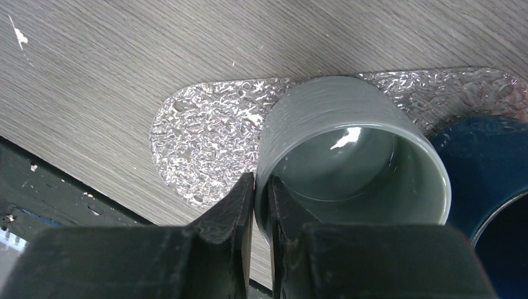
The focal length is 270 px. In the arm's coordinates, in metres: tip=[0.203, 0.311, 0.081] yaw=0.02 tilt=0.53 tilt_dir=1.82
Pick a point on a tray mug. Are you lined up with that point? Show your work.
Tray mug: pixel (348, 143)
Going straight down, the gripper lands at: (273, 141)
Offset right in the image ≈ 0.055 m
Offset up in the image ≈ 0.006 m
Image right, in the arm's axes = (cos(yaw), sin(yaw)) = (cos(0.02), sin(0.02)) = (1.000, 0.020)
Image up, in the arm's axes = (-sin(yaw), cos(yaw)) = (-0.020, 1.000)
Move = offset right × image right + offset up × image up = 0.055 × (1.000, 0.020) + 0.006 × (-0.020, 1.000) = (0.055, 0.007) m
New position = tip + move = (0.203, 0.311) + (0.055, 0.007) = (0.258, 0.318) m
Length of the move = √(0.055² + 0.007²) = 0.055 m
Lined up (within 0.02 m)? 0.055 ≥ 0.02, so no
